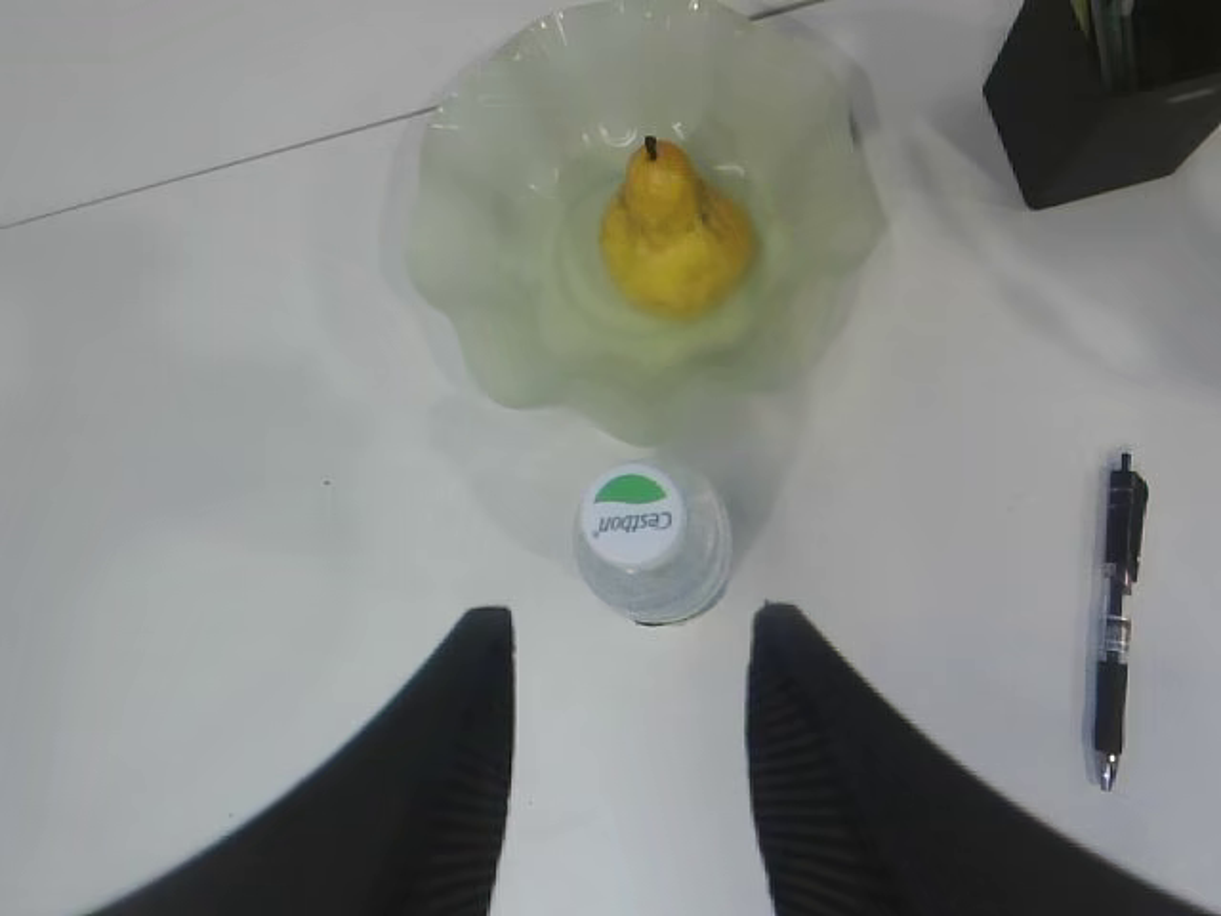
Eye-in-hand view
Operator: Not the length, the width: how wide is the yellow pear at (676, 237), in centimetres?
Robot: ~6.7 cm
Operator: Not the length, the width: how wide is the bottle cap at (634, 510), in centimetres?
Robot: ~3.1 cm
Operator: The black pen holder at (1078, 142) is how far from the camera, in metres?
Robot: ~0.407 m
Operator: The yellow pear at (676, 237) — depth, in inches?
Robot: ~16.3 in
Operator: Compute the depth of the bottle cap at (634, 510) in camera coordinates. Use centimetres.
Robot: ~27.8 cm
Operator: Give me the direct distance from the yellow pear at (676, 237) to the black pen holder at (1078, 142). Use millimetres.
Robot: ~176 mm
